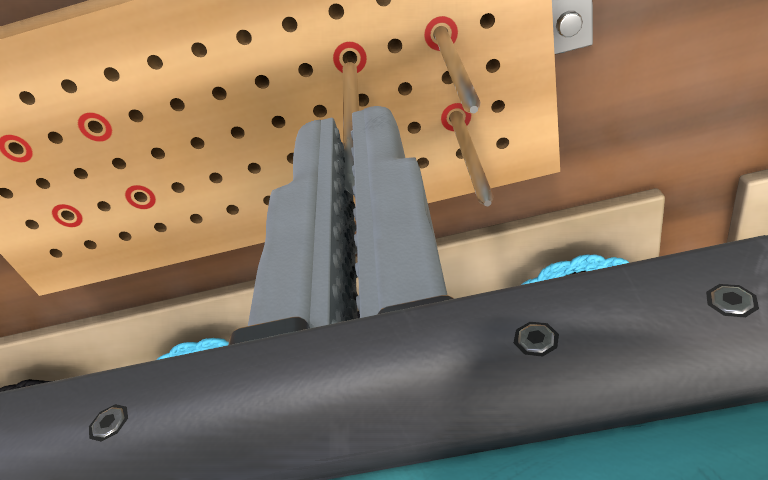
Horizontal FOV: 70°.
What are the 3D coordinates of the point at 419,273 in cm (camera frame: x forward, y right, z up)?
(9.0, 0.6, -0.5)

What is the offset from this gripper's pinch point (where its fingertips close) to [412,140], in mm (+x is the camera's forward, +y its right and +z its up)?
(74, 20, 15)

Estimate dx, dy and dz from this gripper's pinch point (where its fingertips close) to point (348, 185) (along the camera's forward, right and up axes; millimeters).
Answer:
(-16, 0, -12)

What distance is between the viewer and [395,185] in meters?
0.11

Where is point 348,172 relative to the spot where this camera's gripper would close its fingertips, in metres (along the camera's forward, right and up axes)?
(-0.014, 0.000, -0.009)

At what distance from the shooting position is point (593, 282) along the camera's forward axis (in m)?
0.06

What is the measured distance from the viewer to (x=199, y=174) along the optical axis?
22.8 centimetres

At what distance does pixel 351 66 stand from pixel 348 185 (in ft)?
0.24

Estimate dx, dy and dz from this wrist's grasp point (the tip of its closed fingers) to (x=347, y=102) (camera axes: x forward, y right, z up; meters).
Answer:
(0.017, -0.002, 0.016)

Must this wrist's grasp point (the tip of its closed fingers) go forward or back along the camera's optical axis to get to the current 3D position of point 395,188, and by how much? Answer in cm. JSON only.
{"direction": "back", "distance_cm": 4.0}

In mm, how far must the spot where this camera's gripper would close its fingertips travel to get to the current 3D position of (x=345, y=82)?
39

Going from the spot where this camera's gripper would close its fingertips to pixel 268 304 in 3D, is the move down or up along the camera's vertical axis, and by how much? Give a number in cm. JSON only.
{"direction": "down", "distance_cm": 3.7}

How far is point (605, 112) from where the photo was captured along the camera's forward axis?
0.820 ft

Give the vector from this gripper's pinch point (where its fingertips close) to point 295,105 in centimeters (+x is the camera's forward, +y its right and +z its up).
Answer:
(6.2, -2.5, 2.6)

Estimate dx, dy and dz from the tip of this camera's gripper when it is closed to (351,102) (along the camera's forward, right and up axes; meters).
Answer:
(0.016, -0.001, 0.016)

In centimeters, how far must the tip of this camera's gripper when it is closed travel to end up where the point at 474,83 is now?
8.2

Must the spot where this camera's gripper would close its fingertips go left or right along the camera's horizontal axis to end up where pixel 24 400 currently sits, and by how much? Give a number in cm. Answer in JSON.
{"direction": "left", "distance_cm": 3.8}

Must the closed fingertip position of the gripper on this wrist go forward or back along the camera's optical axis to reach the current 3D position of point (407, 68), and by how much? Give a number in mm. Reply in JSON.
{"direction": "forward", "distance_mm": 55}
